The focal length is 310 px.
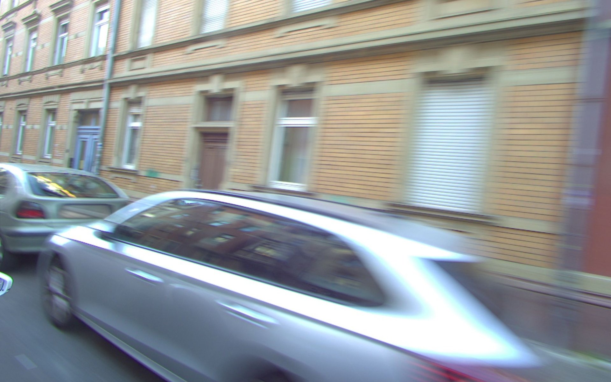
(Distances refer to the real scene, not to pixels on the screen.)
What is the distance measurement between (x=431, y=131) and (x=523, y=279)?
2496mm

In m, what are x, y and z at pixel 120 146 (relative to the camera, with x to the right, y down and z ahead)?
(-5.86, -1.60, 9.88)

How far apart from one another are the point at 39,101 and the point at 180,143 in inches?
385

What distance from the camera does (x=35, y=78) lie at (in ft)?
44.7

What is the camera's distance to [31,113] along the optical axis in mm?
13687

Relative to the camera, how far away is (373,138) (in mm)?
5516

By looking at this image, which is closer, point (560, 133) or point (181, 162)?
point (560, 133)

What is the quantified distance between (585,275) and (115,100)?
40.1ft

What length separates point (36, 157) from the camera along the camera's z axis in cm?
1308

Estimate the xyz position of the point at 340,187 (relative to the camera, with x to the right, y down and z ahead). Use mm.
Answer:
(615, -211, 5820)

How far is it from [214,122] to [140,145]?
2625mm

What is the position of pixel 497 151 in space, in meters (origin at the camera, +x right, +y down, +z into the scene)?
(2.76, -0.67, 4.55)

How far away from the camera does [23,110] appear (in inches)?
558

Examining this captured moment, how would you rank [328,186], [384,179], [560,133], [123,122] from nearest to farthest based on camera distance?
[560,133] → [384,179] → [328,186] → [123,122]

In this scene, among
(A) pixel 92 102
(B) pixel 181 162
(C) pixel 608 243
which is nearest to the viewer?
(C) pixel 608 243

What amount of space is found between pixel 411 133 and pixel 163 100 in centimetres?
699

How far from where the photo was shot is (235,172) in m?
7.21

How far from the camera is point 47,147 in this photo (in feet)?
43.2

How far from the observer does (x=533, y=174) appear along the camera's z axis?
4.33 metres

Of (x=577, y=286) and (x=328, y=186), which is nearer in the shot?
(x=577, y=286)

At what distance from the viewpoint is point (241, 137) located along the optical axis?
7176 mm

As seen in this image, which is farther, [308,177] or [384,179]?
[308,177]

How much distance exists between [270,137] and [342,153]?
5.87 feet
